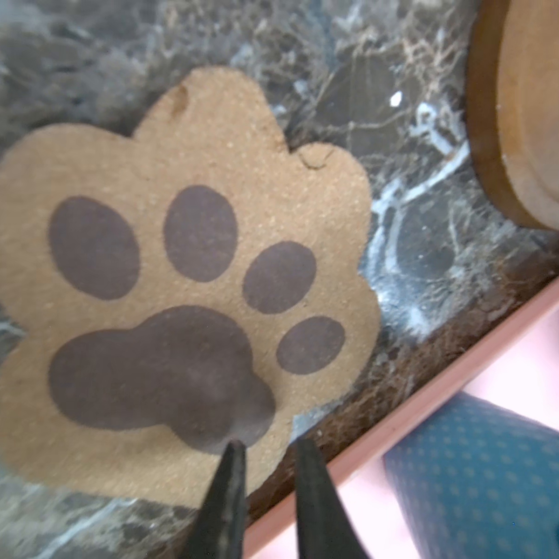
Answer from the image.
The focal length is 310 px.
Operator: to reach the brown paw-shaped coaster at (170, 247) do the jaws go right?
Robot: nope
Operator: Does the pink tray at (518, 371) lie on the left-hand or right-hand side of the gripper? Reply in plain English.
Robot: Right, as far as I can tell.
Operator: Tool tip moves 9.8 centimeters along its heading. Still short of the pink tray afterwards?
Robot: nope
Operator: Approach-axis distance from fingertips to the brown paw-shaped coaster, please. Reply in plain English.
Robot: 1.8 centimeters or so.
Operator: For the tool to point directly at the brown paw-shaped coaster, does it move up or down in the camera picture? Reply in plain English.
Robot: Up, in the camera frame.
